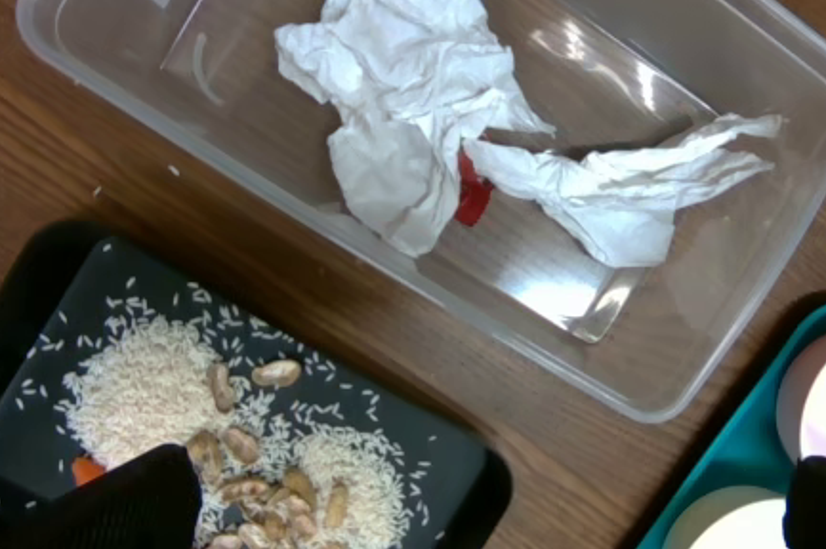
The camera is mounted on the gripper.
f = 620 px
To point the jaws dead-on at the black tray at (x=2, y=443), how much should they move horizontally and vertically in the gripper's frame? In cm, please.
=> In gripper coordinates, pointing the fingers straight at the black tray at (x=2, y=443) calls for a shift of 26.5 cm to the left and 16.1 cm down.
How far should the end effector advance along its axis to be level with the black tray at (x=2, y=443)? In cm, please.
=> Measured along the approach axis, the fingertips are short of the black tray at (x=2, y=443) by 18.2 cm.
